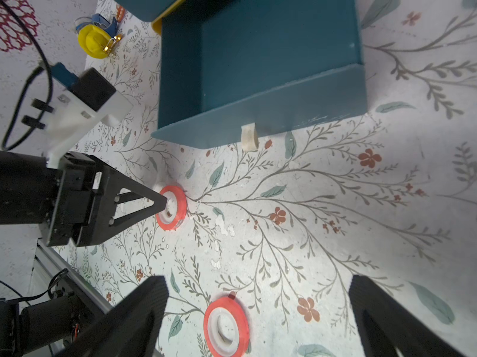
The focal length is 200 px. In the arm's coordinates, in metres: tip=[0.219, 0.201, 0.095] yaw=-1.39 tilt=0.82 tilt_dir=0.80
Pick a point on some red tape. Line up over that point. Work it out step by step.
Red tape: at (169, 189)
Spot straight below the gripper: (314, 256)
Offset right in the image ≈ -0.196 m
Offset up in the image ≈ 0.063 m
Image right, in the arm's axes = (cos(yaw), sin(yaw)) = (cos(-1.39), sin(-1.39)) = (0.180, -0.984)
Image up, in the arm's axes = (-sin(yaw), cos(yaw)) = (0.984, 0.180)
Move = offset right * image right + offset up * image up = -0.196 * (0.180, -0.984) + 0.063 * (0.984, 0.180) = (0.027, 0.204) m
Target = tip + move = (0.219, 0.201) + (0.027, 0.204) = (0.246, 0.405) m
Distance to move = sqrt(0.027^2 + 0.204^2) = 0.206 m
Already lined up (within 0.02 m)? 0.206 >= 0.02, so no
